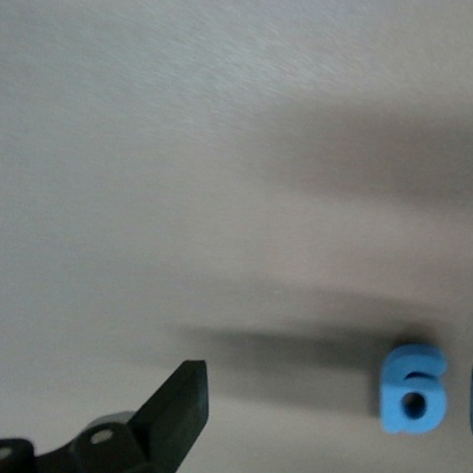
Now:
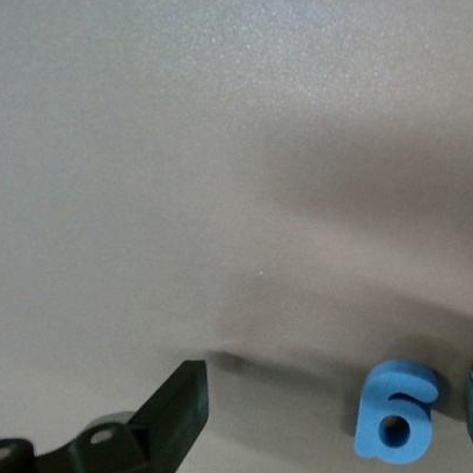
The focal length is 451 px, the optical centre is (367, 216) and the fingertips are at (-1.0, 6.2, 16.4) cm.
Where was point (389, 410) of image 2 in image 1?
[407, 388]
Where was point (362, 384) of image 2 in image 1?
[379, 365]
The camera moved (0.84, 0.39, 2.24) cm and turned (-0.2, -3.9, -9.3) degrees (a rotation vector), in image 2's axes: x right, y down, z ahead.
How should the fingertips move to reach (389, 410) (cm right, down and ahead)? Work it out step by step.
Match in image 1: (407, 388)
Lens distortion: small
With the camera's turn undone = (407, 388) rotated by (0.2, 3.9, 9.3) degrees = (410, 394)
Disparity in x = 410 − 389 = 21 px
Pixels from centre = 410 − 367 = 43 px
Depth = (focal length × move right − pixels from centre × move ahead) / disparity = (451 × 0.84 − 43 × 2.24) / 21 = (378.84 − 96.32) / 21 = 282.52 / 21 = 13.5 cm
Right of the camera = (x − centre x) × depth / focal length = (389 − 367) × 13.5 / 451 = 0.7 cm
Down from the camera = (y − centre y) × depth / focal length = (410 − 216) × 13.5 / 451 = 5.8 cm
From the fingertips = (right, down, depth) − fingertips = (0.7, 5.8, 13.5) − (-1.0, 6.2, 16.4) = (1.7, -0.4, -2.9) cm
Would the fingertips close on that exact spot? maybe
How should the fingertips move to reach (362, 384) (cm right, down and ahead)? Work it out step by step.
Match in image 1: (379, 365)
Lens distortion: small
With the camera's turn undone = (379, 365) rotated by (0.2, 3.9, 9.3) degrees = (385, 366)
Disparity in x = 385 − 362 = 23 px
Pixels from centre = 385 − 367 = 18 px
Depth = (focal length × move right − pixels from centre × move ahead) / disparity = (451 × 0.84 − 18 × 2.24) / 23 = (378.84 − 40.32) / 23 = 338.52 / 23 = 14.7 cm
Right of the camera = (x − centre x) × depth / focal length = (362 − 367) × 14.7 / 451 = -0.2 cm
Down from the camera = (y − centre y) × depth / focal length = (384 − 216) × 14.7 / 451 = 5.5 cm
From the fingertips = (right, down, depth) − fingertips = (-0.2, 5.5, 14.7) − (-1.0, 6.2, 16.4) = (0.8, -0.7, -1.7) cm
Would the fingertips close on that exact spot? yes
